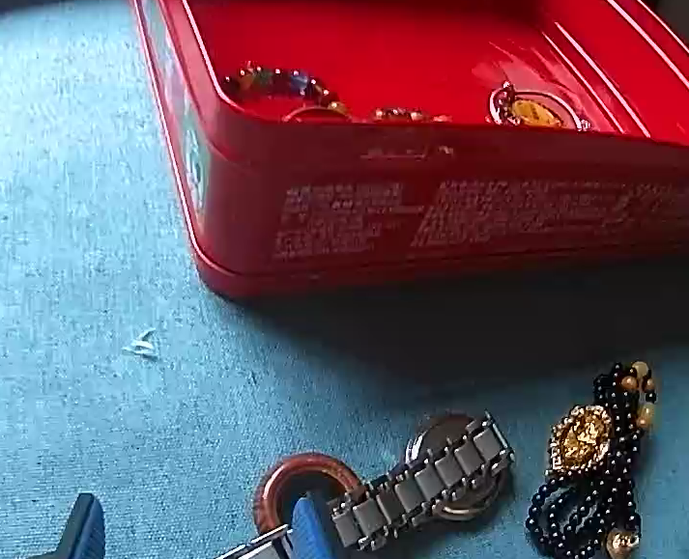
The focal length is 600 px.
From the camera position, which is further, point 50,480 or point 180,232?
point 180,232

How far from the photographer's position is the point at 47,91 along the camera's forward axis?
21.0cm

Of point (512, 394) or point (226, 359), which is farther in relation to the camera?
point (512, 394)

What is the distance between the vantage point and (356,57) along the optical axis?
0.887 ft

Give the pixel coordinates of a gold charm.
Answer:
(580, 438)

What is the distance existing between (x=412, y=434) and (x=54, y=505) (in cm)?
10.0

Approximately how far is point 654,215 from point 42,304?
0.223 metres

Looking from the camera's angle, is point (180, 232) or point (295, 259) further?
point (180, 232)

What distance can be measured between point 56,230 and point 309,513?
4.87 inches

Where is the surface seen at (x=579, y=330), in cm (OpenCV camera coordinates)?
(8.8, 1.6, 20.9)

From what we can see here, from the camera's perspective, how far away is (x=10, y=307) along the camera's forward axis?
0.154 m

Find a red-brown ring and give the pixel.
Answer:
[295, 481]

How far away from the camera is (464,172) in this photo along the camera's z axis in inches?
6.17

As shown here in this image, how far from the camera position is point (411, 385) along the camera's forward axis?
0.175 m

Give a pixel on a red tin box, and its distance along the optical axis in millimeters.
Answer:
(470, 219), 177 millimeters

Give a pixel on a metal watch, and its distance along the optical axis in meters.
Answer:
(420, 489), 0.148 meters

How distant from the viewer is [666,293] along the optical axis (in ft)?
0.783

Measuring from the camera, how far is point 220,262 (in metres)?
0.163

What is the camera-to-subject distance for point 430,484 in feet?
0.490

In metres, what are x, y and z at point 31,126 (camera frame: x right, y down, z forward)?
(-0.114, -0.061, 0.197)

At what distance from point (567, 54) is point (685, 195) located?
161 millimetres
